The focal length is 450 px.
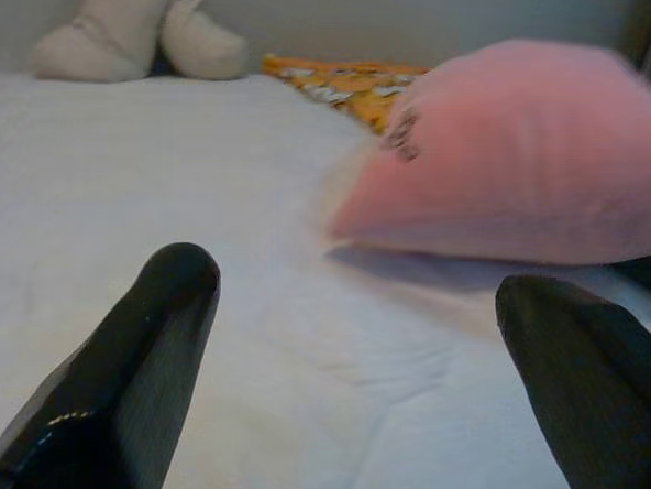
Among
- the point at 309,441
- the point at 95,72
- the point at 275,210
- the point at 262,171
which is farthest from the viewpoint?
the point at 95,72

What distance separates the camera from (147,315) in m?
0.071

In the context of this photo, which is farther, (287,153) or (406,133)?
(287,153)

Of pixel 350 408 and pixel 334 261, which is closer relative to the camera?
pixel 350 408

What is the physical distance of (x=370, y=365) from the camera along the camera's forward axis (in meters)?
0.253

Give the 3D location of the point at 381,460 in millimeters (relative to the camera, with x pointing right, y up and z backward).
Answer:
(26, -101, -210)

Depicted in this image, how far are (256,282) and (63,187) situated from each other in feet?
0.874

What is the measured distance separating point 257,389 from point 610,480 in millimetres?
188

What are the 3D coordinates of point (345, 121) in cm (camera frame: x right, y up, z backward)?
(3.5, 21.2, -77.8)

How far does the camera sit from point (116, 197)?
1.418ft

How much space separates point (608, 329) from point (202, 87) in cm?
98.9

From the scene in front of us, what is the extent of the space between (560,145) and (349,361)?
0.176m

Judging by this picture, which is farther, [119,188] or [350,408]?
[119,188]

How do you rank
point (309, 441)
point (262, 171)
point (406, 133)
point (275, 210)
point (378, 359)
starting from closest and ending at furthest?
point (309, 441) → point (378, 359) → point (406, 133) → point (275, 210) → point (262, 171)

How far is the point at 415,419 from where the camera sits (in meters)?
0.228

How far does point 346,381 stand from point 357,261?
0.122 m

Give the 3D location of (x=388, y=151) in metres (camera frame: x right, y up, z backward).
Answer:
(0.044, 0.064, -0.310)

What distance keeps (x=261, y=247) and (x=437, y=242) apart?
0.454 ft

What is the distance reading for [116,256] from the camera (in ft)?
1.100

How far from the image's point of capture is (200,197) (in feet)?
1.447

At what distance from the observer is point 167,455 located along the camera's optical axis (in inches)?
3.06

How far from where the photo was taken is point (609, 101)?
0.271 m

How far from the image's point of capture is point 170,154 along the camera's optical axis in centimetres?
55.5
